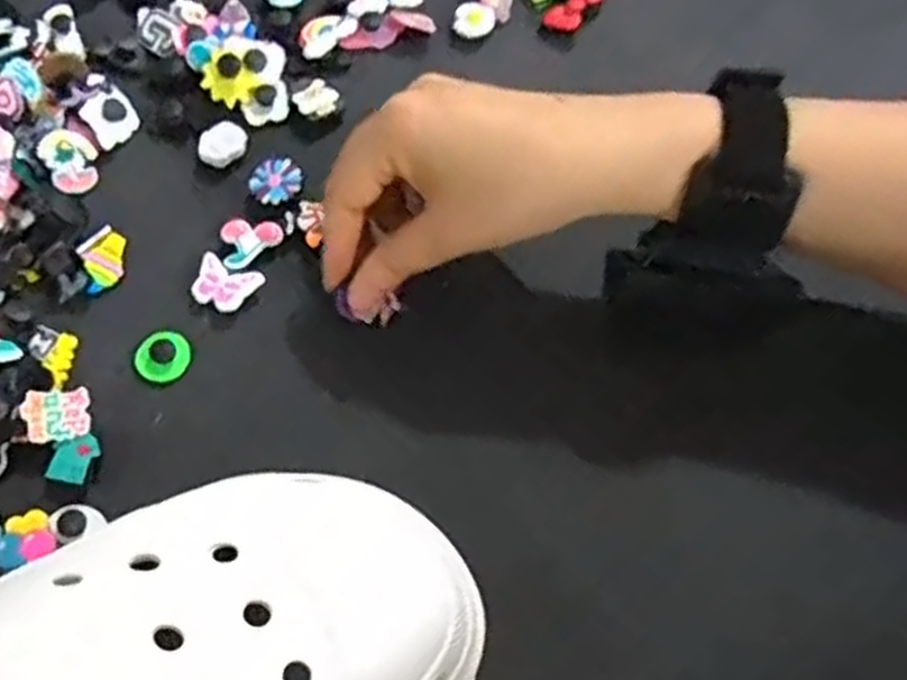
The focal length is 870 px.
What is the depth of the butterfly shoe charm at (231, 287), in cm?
39.2
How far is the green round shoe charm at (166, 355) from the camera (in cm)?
38.1
